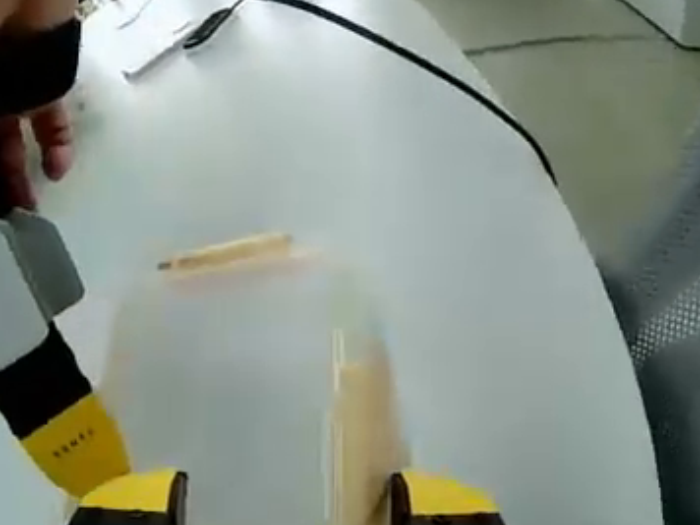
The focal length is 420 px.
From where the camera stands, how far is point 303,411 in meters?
0.199

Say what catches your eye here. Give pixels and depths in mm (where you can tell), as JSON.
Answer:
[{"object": "broad white desk", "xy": [321, 170], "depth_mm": 297}, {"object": "clear plastic food container", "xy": [240, 463]}, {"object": "black cable", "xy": [358, 30]}]

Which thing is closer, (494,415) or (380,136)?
(494,415)

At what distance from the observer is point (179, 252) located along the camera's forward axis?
28.9 centimetres

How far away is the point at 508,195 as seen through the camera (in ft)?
0.794

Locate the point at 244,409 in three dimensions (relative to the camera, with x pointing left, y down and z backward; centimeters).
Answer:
(5.5, 7.9, -20.7)

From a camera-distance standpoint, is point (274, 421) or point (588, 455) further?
point (274, 421)

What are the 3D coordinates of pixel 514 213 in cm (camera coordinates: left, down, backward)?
(-9.8, -3.0, -23.4)

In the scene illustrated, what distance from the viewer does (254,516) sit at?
173mm

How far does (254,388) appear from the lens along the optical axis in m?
0.213

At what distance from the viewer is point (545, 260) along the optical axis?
0.212 metres

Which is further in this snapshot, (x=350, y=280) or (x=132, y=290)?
(x=132, y=290)

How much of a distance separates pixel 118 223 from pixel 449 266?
290 millimetres

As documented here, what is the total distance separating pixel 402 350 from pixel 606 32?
236.8cm

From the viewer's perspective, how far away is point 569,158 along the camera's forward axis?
1.298 m

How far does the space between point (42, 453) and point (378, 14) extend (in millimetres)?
507

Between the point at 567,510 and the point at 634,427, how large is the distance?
0.164 feet

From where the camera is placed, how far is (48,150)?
0.480 ft
